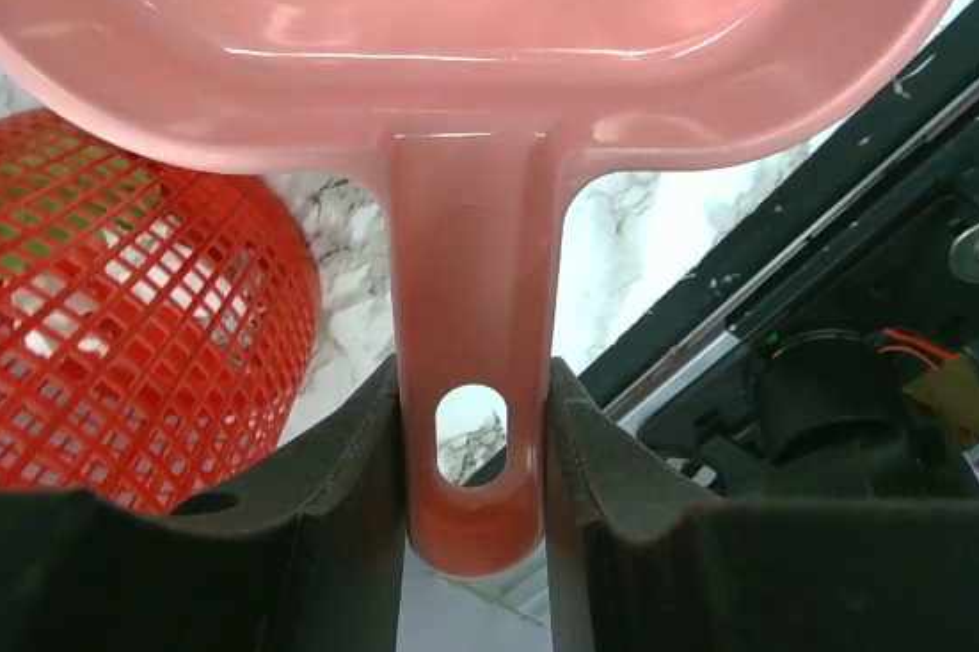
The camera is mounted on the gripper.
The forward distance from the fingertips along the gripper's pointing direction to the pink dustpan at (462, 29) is 0.032m.
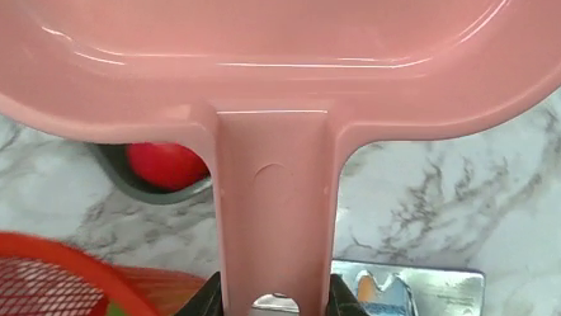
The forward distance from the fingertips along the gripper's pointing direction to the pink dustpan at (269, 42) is 0.033m.
